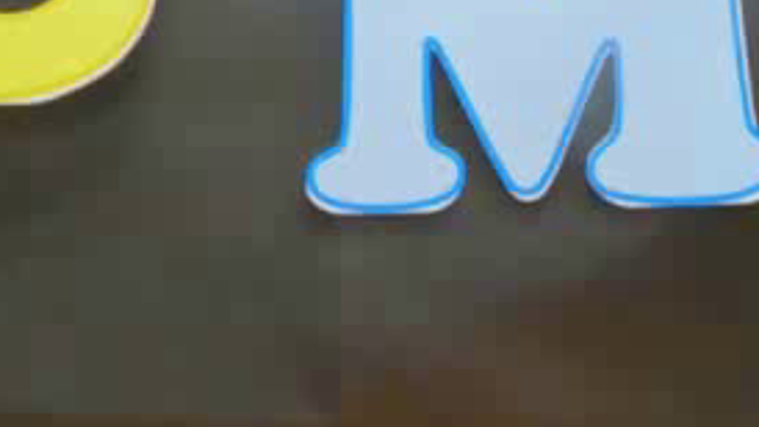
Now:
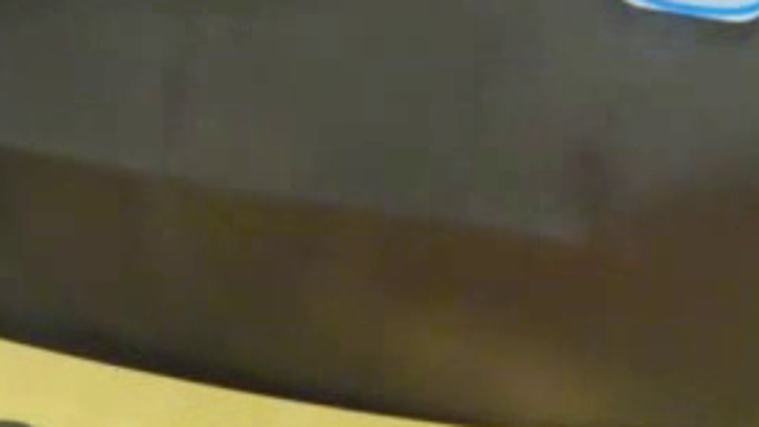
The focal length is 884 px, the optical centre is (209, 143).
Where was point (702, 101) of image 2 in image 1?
[413, 283]
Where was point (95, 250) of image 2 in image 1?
out of view
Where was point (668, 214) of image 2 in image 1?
[396, 386]
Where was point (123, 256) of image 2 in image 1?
out of view
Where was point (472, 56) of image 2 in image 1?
[194, 274]
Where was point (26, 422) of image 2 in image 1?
out of view
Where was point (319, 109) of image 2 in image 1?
[74, 333]
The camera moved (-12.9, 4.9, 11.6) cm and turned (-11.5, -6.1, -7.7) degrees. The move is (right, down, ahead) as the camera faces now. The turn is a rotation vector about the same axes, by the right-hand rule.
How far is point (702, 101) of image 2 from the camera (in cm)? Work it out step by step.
Match in image 1: (413, 283)
Lens distortion: too large to triangulate
Estimated depth ≈ 55.8 cm
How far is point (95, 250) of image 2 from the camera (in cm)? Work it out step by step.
Match in image 1: out of view, so can't triangulate
Estimated depth ≈ 69.7 cm
